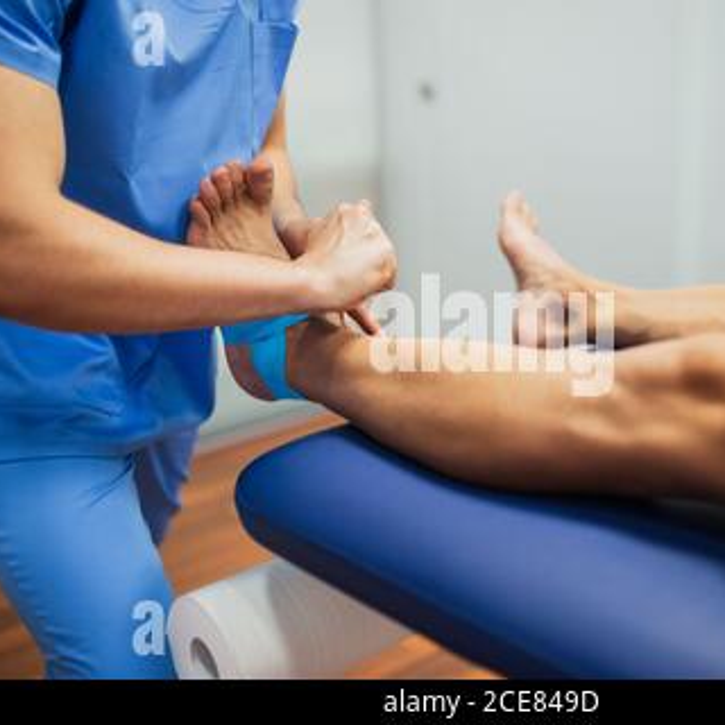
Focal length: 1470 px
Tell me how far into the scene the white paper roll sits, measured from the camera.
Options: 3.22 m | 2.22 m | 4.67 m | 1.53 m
2.22 m
